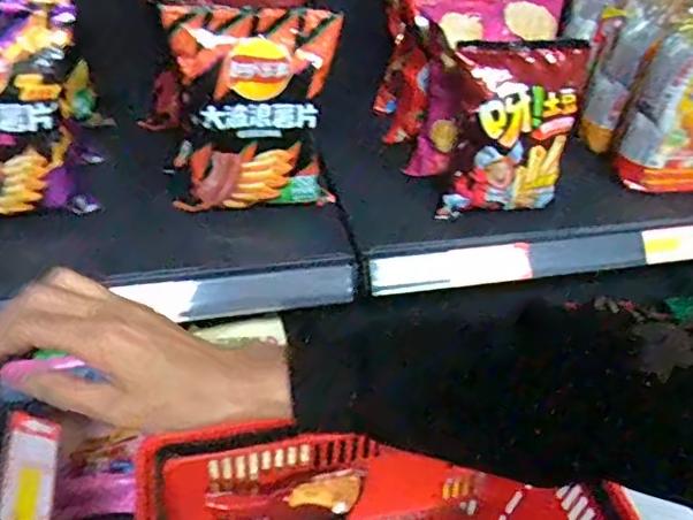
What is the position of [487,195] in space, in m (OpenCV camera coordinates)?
(0.148, -0.068, 0.690)

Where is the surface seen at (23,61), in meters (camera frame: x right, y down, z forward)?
(-0.276, -0.170, 0.561)

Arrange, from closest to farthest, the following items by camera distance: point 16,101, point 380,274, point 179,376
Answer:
point 179,376 → point 16,101 → point 380,274

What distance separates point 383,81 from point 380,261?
0.989ft

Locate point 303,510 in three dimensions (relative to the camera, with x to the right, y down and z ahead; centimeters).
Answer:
(-4.5, 25.8, 67.6)

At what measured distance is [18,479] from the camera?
0.475 metres

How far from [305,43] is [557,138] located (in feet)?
0.890

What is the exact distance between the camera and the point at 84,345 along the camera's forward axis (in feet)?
1.206

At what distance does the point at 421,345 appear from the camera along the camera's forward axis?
69.2 centimetres

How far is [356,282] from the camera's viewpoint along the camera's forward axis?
65.9cm

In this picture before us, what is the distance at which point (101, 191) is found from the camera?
0.746m

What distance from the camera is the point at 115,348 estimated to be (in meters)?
0.372

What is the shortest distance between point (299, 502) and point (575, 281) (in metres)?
0.377

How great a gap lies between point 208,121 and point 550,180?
0.362 m

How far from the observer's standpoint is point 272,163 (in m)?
0.647

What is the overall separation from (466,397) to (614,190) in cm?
30.0

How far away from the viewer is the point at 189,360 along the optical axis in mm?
391

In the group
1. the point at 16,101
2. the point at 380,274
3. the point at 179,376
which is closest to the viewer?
the point at 179,376

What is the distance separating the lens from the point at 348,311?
675 mm

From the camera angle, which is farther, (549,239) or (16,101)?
(549,239)

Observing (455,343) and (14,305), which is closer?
(14,305)

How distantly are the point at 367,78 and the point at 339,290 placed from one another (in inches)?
13.27

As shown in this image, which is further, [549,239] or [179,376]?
[549,239]
